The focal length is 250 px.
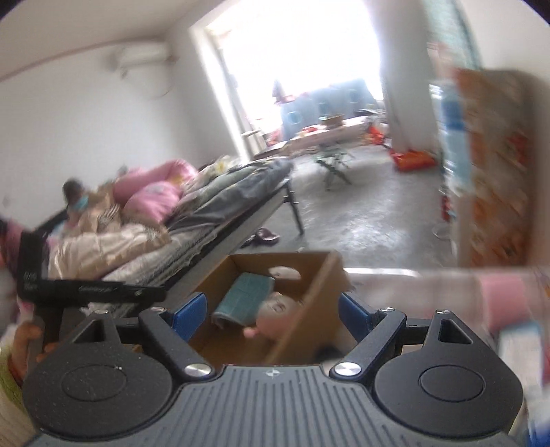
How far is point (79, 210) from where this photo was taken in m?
1.265

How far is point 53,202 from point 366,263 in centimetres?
265.6

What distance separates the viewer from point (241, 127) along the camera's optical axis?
10.503 ft

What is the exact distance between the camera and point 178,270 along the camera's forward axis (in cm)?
86.4

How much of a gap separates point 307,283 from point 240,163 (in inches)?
42.30

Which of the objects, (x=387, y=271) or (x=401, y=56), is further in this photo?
(x=401, y=56)

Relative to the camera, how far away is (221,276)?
575 millimetres

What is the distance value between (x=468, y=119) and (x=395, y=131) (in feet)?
6.151

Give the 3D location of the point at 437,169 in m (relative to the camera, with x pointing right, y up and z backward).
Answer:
(1.362, 0.554, -1.791)

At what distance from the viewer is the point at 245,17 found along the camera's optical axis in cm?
278.0

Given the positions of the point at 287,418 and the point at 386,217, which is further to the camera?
the point at 386,217

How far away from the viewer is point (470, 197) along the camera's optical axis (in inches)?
27.25

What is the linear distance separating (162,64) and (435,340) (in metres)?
3.852

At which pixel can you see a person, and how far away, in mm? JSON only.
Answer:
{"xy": [75, 199], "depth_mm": 1411}

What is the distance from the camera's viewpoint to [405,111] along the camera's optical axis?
1.942 metres

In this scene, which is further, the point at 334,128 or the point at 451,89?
the point at 334,128

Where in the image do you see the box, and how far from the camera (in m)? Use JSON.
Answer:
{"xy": [309, 302], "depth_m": 0.352}

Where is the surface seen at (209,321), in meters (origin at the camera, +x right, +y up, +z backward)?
(-0.139, -0.187, -0.529)

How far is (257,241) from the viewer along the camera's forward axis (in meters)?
1.803
